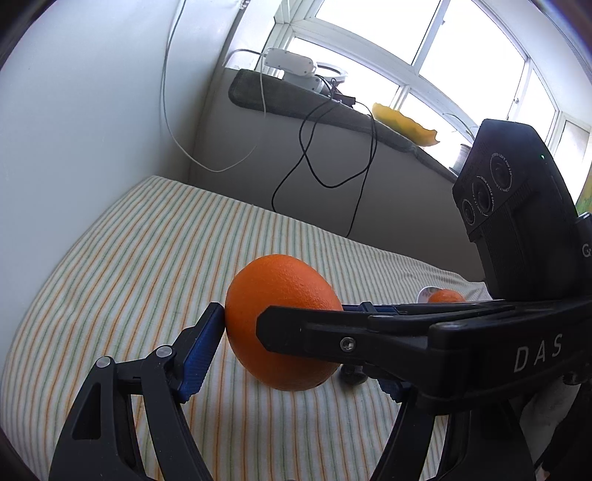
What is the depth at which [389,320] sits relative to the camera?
5.7cm

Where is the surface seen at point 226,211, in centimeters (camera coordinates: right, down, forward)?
(-8.6, -4.6, 29.1)

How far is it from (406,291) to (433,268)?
156mm

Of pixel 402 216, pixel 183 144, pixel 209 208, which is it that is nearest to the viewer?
pixel 209 208

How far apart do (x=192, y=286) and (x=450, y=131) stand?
1.559m

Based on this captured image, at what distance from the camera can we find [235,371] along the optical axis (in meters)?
0.147

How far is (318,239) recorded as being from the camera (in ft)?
1.044

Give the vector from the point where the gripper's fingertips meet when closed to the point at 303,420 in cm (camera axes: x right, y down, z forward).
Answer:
(0.9, 9.4, 0.1)

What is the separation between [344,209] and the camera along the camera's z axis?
1.784 feet

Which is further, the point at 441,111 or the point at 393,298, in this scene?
the point at 441,111

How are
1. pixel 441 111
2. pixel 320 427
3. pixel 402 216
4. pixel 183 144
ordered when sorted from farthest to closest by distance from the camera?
pixel 441 111, pixel 402 216, pixel 183 144, pixel 320 427

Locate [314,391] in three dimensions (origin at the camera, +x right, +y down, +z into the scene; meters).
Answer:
(0.018, 0.116, 0.154)

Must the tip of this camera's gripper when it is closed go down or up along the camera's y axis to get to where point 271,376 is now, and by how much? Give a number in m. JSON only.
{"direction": "down", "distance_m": 0.024}

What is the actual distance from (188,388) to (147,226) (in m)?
0.208

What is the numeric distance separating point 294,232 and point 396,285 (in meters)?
0.171

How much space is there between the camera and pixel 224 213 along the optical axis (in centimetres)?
28.4

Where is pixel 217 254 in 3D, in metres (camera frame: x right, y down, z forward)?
(-0.078, 0.009, 0.228)

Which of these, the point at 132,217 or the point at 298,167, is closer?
the point at 132,217

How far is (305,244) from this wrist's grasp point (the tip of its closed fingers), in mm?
172

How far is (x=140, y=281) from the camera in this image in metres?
0.167

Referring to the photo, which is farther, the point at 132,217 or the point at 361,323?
the point at 132,217

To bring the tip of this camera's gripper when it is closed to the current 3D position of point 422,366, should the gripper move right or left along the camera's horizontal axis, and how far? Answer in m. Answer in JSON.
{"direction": "right", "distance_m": 0.028}

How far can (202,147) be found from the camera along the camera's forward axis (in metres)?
0.444

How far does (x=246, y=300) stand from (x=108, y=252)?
17.4 cm

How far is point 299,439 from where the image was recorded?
0.119 meters

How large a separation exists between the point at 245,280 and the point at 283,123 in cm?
40.8

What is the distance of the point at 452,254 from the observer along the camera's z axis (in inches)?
25.16
